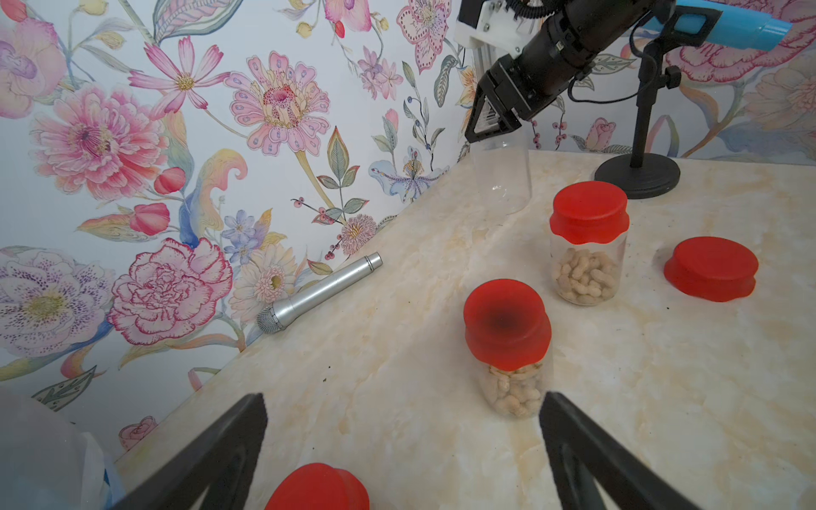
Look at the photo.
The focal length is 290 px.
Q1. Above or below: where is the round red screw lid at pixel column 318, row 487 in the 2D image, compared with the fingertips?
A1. Below.

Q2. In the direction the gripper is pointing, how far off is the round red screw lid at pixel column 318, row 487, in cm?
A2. 4.2 centimeters.

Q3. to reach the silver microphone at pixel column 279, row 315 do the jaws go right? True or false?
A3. False.

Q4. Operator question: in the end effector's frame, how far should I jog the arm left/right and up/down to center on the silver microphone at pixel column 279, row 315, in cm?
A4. 21.1 centimeters left, 22.5 centimeters down.

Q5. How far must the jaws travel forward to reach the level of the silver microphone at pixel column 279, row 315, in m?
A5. 0.321 meters.

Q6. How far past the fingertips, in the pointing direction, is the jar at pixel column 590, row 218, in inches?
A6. 7.7 inches.

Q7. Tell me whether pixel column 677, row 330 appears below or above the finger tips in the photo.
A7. Above.

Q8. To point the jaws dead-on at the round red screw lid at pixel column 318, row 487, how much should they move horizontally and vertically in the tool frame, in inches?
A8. 2.3 inches left, 5.3 inches down.

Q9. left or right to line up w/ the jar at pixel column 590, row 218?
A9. Right.

